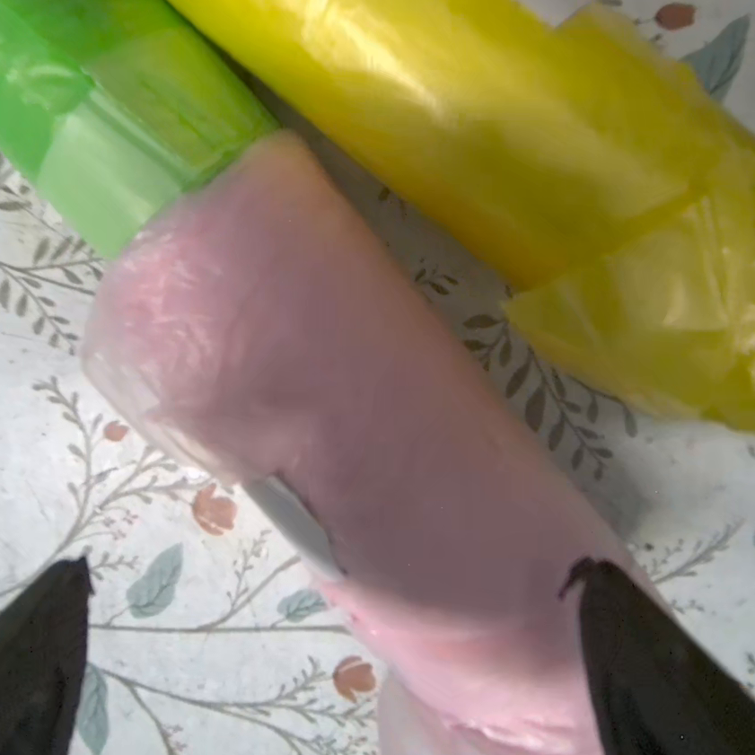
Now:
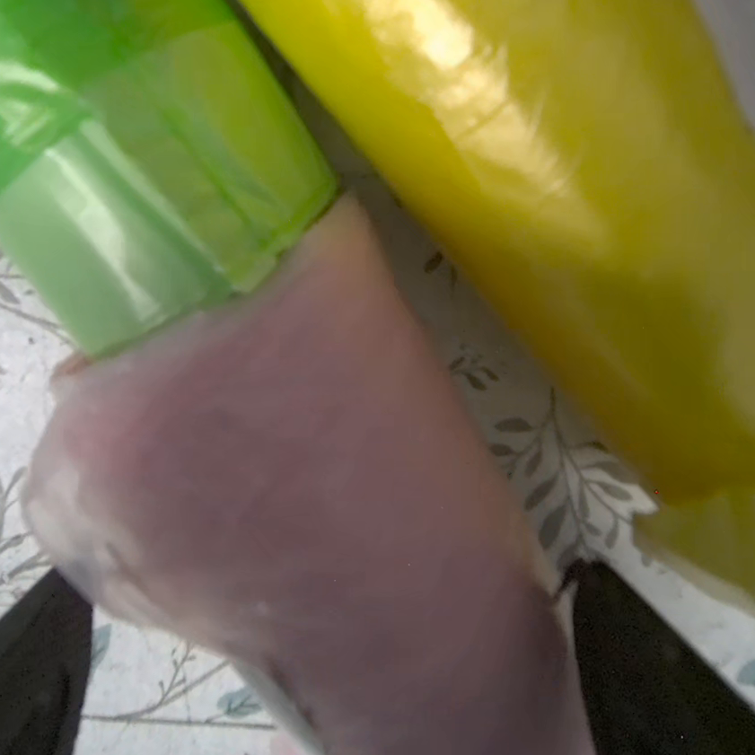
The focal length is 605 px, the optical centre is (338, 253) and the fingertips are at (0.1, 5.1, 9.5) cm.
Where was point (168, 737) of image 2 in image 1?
[242, 644]
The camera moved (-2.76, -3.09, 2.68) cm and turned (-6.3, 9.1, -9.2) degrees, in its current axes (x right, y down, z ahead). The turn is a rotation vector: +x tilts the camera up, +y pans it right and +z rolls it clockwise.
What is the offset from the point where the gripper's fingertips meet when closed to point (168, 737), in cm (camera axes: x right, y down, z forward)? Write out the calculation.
Match in image 1: (242, 644)
Lens distortion: small
Corrected for the turn = (242, 644) rotated by (6.3, -9.1, 9.2) degrees = (93, 544)
Shift in y = 544 - 737 = -193 px
Pixels from centre = 544 - 253 = 291 px
Depth = (focal length * move down - pixels from centre * move ahead) / shift = (605 * (-3.09) - 291 * 2.68) / (-193) = (-1869.45 - 779.88) / (-193) = -2649.33 / (-193) = 13.7 cm
Right of the camera ~ -3.8 cm
Down from the camera ~ 10.2 cm
From the fingertips = (right, down, depth) - fingertips = (-3.8, 10.2, 13.7) - (0.1, 5.1, 9.5) = (-3.9, 5.1, 4.2) cm
If I closed now, would that point be between the fingertips? no
